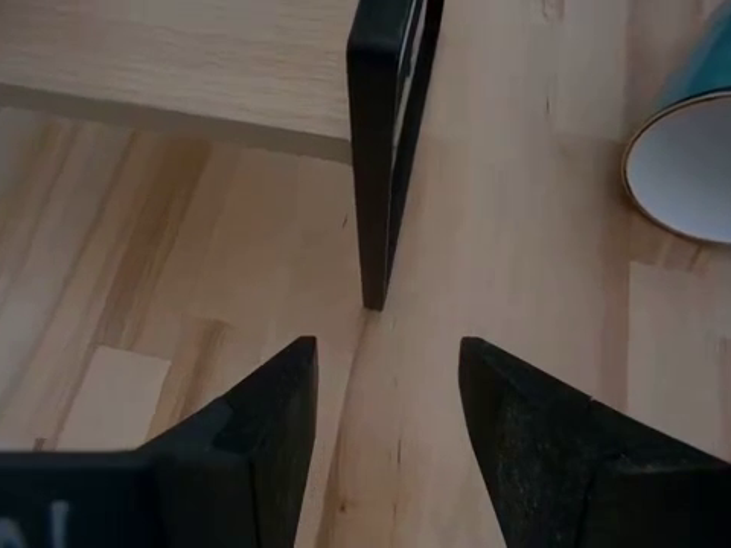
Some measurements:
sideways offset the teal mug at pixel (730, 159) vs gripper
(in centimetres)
Right: 17.0 cm.
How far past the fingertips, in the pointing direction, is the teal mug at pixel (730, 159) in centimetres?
14.4 cm.
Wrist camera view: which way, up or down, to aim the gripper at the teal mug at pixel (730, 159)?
Up.
